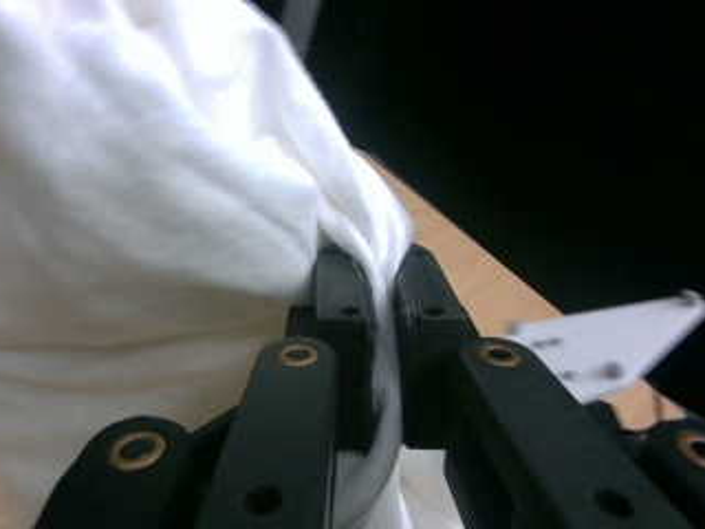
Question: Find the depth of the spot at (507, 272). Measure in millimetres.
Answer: I'd estimate 538 millimetres.

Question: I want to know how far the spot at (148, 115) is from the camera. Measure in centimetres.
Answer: It's 9.0 centimetres away.

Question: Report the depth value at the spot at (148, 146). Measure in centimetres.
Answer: Around 9.0 centimetres.

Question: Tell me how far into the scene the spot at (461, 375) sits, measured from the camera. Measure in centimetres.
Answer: Roughly 7.3 centimetres from the viewpoint.

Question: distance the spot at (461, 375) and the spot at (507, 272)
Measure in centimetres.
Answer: Approximately 49.1 centimetres.

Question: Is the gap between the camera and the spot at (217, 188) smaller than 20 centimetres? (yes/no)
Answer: Yes

